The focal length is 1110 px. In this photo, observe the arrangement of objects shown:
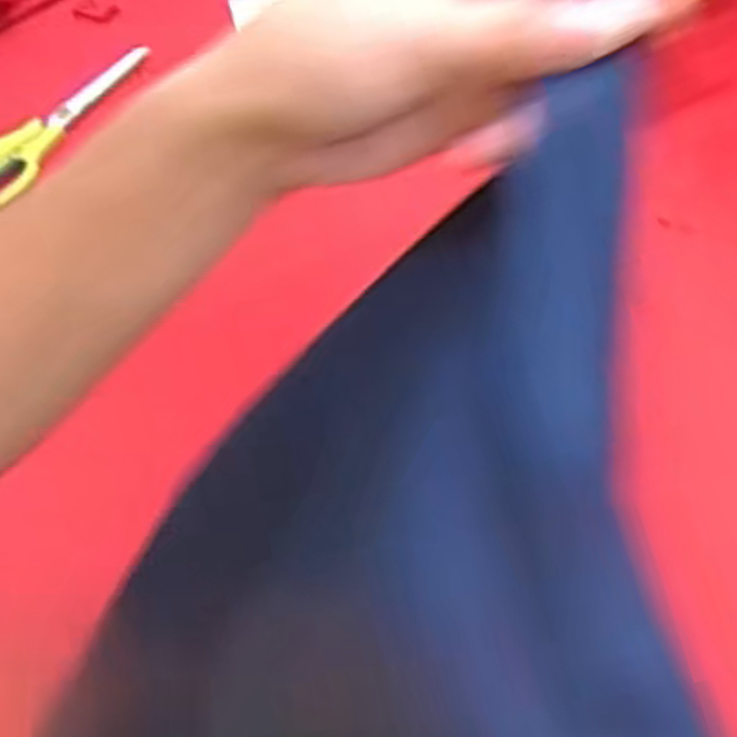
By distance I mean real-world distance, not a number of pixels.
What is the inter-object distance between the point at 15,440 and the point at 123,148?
0.376 feet

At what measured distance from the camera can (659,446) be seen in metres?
0.603

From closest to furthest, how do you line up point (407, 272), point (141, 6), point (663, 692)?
point (663, 692), point (407, 272), point (141, 6)

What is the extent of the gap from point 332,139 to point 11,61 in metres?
0.573

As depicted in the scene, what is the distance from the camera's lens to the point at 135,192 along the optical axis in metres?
0.348

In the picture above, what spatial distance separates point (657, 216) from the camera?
65.4 centimetres

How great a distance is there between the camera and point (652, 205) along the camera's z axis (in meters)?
0.655

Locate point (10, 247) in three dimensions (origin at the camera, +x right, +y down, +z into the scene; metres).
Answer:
(-0.121, -0.041, 0.370)

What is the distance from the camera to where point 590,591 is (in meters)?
0.235

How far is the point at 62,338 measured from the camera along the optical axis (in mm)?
372

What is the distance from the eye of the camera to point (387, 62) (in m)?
0.309

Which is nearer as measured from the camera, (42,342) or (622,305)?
(42,342)

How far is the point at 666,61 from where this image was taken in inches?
29.15

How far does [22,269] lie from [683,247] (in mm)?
405

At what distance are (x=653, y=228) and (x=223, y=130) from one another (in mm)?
385

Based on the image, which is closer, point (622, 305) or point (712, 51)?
point (622, 305)

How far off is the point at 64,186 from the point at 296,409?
0.107m

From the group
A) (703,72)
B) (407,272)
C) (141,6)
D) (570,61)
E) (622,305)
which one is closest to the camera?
(570,61)

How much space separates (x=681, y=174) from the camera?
0.666m

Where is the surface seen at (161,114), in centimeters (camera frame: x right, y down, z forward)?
(-6.3, -7.7, 33.7)

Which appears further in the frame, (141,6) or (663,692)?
(141,6)

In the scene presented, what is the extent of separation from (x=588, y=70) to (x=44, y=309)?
0.618 ft

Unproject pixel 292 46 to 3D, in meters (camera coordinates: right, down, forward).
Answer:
(-0.021, -0.089, 0.312)
